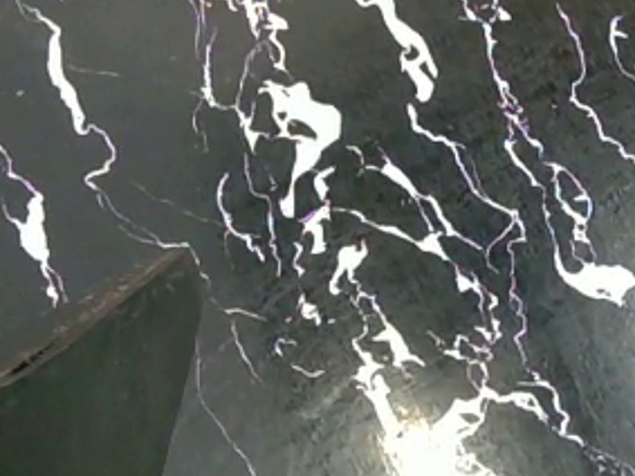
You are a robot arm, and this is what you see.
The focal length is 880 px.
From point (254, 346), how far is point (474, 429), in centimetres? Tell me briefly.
It comes to 9.5 cm.
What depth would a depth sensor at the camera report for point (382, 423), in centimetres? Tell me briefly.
Estimated at 35.3 cm.
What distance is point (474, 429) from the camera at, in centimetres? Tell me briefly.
About 34.4 cm from the camera.
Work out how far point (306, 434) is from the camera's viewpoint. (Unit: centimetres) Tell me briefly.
About 36.0 cm.
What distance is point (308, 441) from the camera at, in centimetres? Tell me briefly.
Its depth is about 35.9 cm.
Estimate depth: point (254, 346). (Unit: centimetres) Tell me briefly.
36.8 cm.
